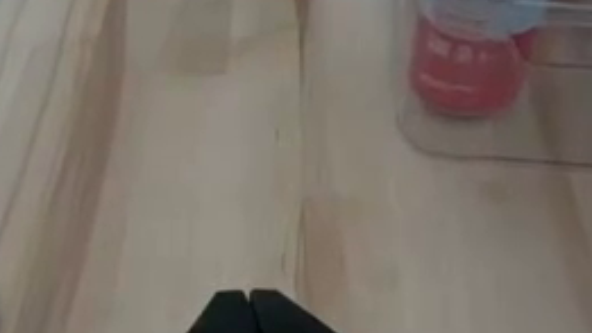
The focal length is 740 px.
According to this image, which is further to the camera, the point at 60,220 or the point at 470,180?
the point at 470,180

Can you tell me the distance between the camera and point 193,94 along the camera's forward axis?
46.5 cm

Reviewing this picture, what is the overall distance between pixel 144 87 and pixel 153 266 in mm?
146

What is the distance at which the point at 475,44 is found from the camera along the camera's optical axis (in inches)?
15.60

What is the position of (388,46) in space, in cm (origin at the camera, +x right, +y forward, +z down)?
(5.8, 50.4, -7.8)

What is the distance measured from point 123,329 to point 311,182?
13.5cm

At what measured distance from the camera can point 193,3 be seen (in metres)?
0.538

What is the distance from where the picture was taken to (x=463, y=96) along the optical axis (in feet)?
1.373

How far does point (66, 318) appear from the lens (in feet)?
1.129

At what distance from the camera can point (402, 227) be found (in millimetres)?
394

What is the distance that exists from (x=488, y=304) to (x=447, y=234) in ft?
0.146

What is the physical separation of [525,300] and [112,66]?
29.0 cm

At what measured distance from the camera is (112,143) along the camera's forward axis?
1.415 ft

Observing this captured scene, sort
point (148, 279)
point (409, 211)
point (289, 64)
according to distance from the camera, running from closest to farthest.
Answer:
point (148, 279) < point (409, 211) < point (289, 64)

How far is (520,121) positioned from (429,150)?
0.196 ft

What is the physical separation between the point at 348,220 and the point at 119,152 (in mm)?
140

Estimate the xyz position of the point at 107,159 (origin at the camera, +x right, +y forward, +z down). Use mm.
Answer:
(-111, 422, -4)

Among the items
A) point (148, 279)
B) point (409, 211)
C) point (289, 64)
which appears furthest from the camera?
point (289, 64)

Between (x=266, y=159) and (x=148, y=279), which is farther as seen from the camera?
(x=266, y=159)

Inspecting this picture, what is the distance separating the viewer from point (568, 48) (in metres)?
0.502

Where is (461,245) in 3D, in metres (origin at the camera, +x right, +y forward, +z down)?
(0.081, 0.387, 0.041)

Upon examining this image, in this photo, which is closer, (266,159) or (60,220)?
(60,220)

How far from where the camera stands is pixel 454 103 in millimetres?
422
